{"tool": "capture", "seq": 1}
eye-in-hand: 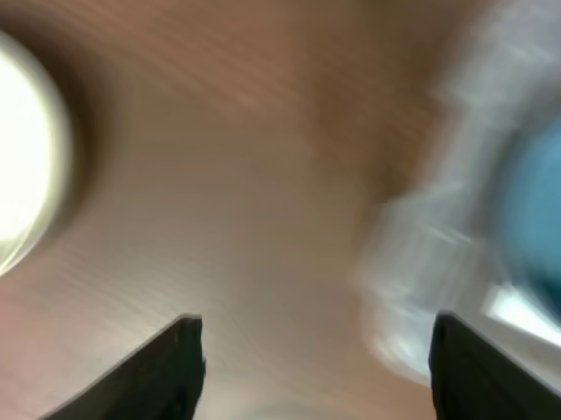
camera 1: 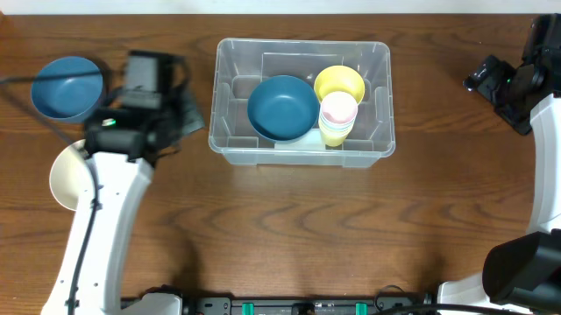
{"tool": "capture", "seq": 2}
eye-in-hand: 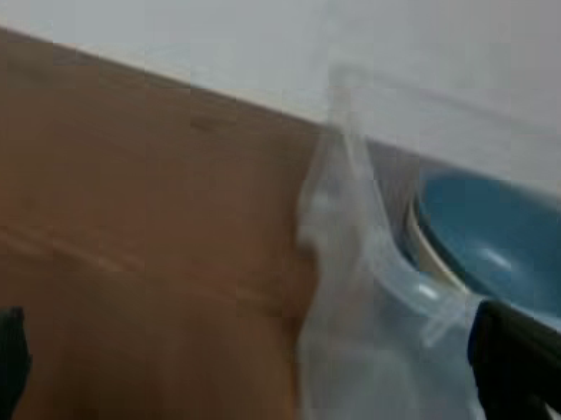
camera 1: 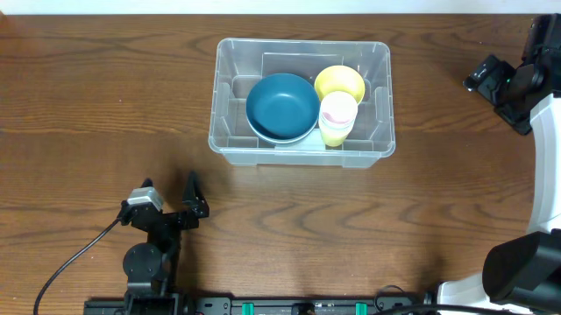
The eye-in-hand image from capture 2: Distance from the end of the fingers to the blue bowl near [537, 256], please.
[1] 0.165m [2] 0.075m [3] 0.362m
3
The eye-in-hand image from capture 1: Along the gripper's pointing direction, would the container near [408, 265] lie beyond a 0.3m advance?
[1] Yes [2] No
2
